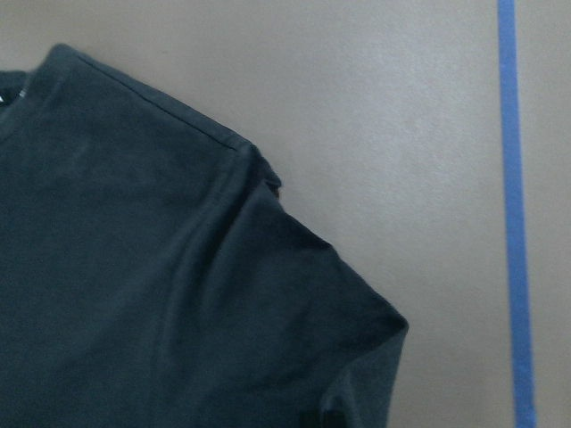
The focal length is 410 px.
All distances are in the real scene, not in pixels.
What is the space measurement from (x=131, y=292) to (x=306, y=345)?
10.1 cm

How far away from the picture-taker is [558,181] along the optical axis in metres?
0.225

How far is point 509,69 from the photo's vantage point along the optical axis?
245 mm

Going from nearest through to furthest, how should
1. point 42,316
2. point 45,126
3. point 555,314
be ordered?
point 555,314 < point 42,316 < point 45,126

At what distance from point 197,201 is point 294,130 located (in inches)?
2.82

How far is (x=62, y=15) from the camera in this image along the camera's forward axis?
0.943 ft

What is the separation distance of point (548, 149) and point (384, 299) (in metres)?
0.125

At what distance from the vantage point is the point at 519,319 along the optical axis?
208 mm

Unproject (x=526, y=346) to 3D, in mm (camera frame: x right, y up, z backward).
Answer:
(119, -67, -205)

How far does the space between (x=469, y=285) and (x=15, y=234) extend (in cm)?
26.1

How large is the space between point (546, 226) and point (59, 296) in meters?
0.271

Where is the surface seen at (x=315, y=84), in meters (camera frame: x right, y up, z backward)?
(0.018, 0.079, -0.255)

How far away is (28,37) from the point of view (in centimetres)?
28.6

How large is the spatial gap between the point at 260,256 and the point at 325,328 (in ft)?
0.170

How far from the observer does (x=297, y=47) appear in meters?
0.263

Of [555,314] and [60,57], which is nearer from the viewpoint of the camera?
[555,314]

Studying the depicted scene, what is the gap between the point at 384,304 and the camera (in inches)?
8.47

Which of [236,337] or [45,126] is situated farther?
[45,126]

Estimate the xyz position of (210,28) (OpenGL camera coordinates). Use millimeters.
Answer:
(-51, 122, -273)

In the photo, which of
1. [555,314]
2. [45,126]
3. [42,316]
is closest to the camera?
[555,314]

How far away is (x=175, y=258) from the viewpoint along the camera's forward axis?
0.760ft

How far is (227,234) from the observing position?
0.230 meters

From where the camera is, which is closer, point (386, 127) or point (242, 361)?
point (242, 361)
